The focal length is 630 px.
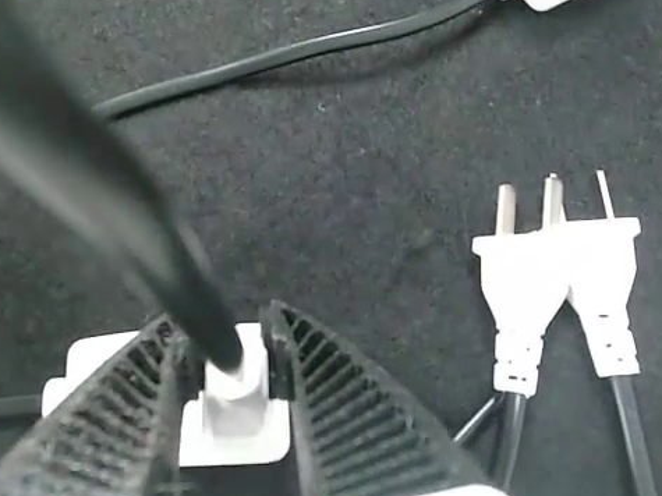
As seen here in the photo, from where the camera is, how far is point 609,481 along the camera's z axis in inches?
6.10

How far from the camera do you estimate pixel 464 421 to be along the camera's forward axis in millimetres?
157

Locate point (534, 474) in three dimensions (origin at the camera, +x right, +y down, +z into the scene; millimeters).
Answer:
(48, 53, 155)

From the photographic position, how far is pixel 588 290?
0.160m

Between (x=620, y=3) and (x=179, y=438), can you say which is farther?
(x=620, y=3)

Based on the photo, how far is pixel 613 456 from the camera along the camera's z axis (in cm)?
15.7

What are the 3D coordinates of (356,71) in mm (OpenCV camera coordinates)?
(7, -51, 185)

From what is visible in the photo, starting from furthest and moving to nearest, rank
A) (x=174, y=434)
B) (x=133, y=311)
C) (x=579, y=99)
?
1. (x=579, y=99)
2. (x=133, y=311)
3. (x=174, y=434)

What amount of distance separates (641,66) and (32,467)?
0.187m

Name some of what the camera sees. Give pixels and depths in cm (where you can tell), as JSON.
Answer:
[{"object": "white plug", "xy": [229, 401], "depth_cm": 11.9}, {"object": "loose plugs", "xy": [556, 282], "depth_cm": 16.0}, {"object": "white block", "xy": [98, 362]}, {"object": "loose plug", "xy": [524, 279], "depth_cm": 16.0}]

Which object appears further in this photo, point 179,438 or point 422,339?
point 422,339

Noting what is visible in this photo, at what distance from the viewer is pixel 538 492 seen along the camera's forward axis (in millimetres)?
153

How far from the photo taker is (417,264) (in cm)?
16.8

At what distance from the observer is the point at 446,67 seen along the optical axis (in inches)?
7.35

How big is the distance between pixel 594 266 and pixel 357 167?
0.212ft

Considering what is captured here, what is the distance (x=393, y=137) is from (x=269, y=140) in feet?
0.114

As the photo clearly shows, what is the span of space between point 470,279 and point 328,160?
0.050 meters

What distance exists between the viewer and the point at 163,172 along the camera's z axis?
0.568 feet
